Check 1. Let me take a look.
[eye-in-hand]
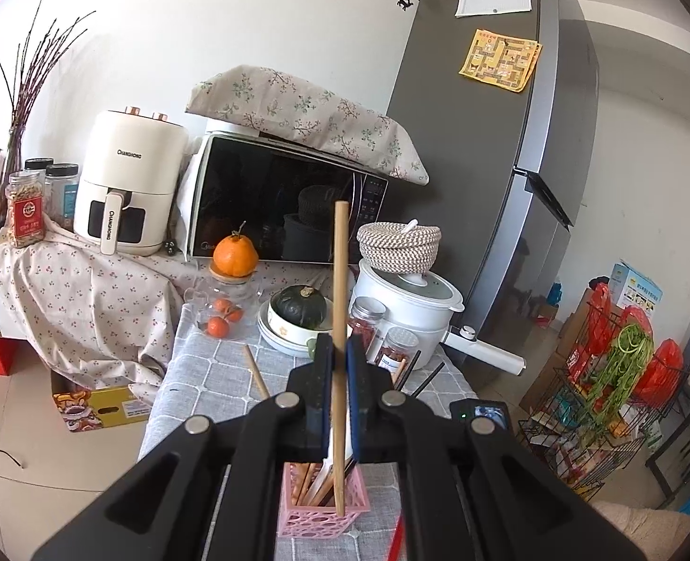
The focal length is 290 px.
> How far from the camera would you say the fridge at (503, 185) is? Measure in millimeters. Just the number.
641
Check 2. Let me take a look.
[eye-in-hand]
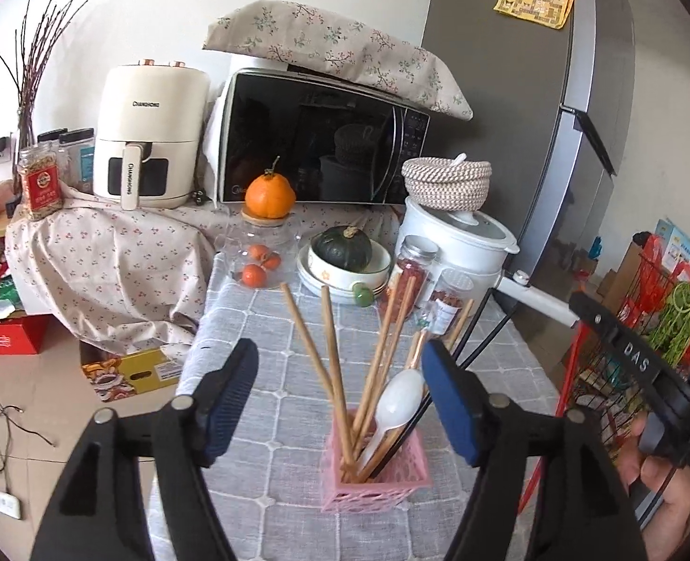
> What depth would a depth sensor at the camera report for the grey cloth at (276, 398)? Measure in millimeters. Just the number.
328
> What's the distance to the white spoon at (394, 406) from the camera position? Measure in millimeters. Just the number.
215
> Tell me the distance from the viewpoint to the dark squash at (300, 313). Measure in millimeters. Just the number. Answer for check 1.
537
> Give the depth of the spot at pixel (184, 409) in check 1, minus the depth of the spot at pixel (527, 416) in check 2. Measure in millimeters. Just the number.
269
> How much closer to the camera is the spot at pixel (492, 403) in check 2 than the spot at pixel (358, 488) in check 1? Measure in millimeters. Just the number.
152
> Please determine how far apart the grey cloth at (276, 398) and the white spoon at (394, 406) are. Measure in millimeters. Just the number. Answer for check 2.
173
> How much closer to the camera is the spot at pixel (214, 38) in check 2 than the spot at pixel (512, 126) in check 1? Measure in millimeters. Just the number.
322
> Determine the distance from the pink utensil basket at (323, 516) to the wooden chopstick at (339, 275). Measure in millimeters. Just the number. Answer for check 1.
232
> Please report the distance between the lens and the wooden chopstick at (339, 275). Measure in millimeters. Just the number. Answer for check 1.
134
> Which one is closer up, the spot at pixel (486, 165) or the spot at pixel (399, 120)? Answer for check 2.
spot at pixel (486, 165)
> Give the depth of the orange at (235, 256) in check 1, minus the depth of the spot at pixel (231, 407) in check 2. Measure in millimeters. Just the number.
385
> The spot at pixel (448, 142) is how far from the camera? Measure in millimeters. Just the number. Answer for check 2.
762
